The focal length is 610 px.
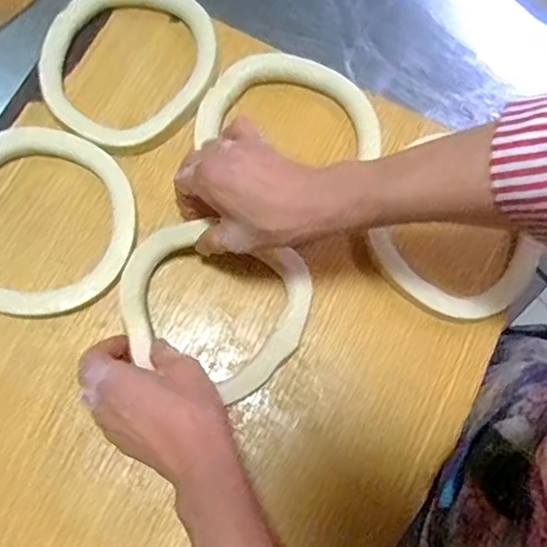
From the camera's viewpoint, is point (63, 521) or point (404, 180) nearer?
point (404, 180)

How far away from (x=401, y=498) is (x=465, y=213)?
0.235 m

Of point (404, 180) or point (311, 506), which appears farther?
point (311, 506)

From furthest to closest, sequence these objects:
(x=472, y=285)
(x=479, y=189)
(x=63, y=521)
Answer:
(x=472, y=285) → (x=63, y=521) → (x=479, y=189)

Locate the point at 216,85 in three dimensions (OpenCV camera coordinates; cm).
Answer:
(-5.1, -16.8, 54.5)

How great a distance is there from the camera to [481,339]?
1.640 feet

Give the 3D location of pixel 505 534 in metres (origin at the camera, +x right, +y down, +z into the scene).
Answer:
(0.135, 0.153, 0.353)

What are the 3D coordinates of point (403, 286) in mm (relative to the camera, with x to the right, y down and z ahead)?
(107, 11, 497)

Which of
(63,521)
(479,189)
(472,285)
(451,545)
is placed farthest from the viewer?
(472,285)

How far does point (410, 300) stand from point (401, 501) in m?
0.159

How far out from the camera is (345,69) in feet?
1.879

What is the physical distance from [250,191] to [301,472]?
216mm

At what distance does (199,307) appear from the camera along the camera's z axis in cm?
49.4

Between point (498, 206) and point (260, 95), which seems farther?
point (260, 95)

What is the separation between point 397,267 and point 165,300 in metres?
0.191

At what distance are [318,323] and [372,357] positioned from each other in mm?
52

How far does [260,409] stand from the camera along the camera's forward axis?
47.5 cm

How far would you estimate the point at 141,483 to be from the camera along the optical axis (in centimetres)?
45.7

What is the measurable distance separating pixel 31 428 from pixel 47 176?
8.20 inches

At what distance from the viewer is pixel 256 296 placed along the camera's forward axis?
0.498 m

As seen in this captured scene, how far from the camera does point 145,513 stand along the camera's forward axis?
45.2 centimetres

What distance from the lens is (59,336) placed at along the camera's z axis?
0.483m

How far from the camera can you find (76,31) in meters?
0.550
